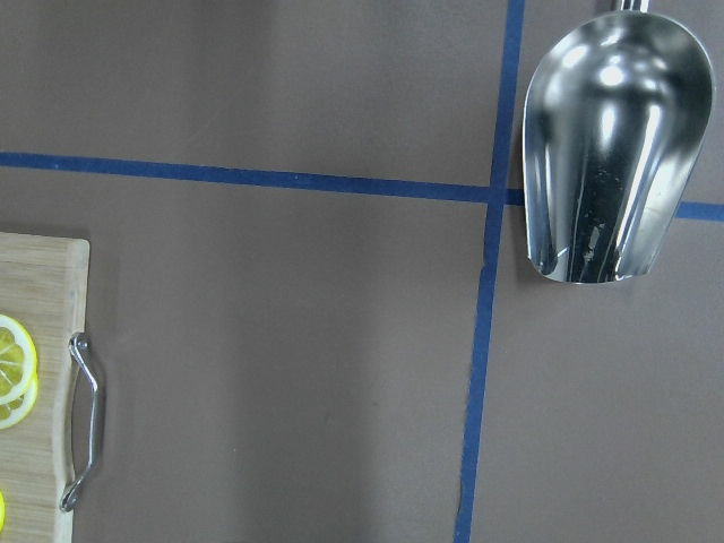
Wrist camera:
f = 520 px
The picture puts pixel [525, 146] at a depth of 29.0cm.
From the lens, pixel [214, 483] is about 34.7cm away.
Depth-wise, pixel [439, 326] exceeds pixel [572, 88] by 4.4cm.
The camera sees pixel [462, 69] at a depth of 32.2cm.
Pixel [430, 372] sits 33.2cm from the camera.
